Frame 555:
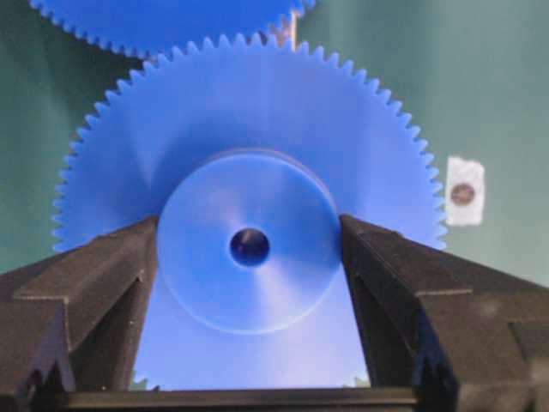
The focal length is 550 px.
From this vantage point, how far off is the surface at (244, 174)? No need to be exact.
146 millimetres

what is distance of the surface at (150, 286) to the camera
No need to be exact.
154 millimetres

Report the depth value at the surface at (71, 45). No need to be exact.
247 millimetres

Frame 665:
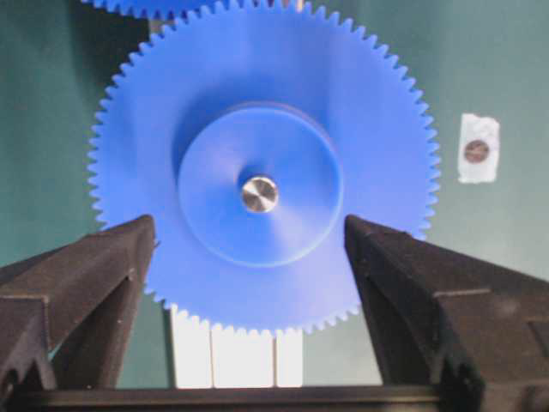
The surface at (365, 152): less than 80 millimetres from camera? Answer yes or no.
no

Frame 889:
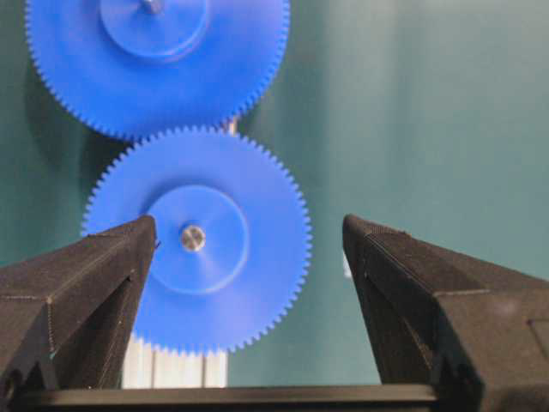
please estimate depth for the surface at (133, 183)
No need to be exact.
291 millimetres

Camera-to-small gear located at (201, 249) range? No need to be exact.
277 millimetres

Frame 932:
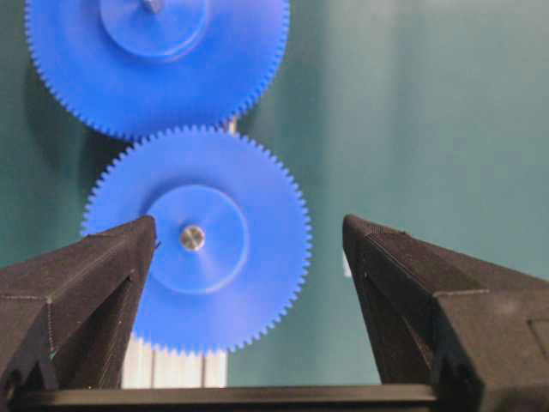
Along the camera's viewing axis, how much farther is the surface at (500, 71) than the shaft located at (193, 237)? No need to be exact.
91 millimetres

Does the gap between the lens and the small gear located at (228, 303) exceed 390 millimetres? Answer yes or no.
no

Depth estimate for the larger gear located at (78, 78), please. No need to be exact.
310 millimetres

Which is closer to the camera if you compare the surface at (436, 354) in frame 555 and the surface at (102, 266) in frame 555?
the surface at (436, 354) in frame 555

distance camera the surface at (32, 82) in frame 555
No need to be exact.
251 millimetres

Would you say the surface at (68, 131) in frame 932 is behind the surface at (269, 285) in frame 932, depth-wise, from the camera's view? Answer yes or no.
yes

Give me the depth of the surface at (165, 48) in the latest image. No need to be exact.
298 millimetres

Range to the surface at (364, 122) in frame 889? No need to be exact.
360 millimetres

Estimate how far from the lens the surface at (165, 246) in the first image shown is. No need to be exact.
151 millimetres

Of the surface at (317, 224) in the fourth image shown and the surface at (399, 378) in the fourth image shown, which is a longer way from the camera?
the surface at (317, 224) in the fourth image shown

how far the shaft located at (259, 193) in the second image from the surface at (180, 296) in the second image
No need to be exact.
56 millimetres

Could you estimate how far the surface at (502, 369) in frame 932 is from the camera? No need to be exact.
87 millimetres

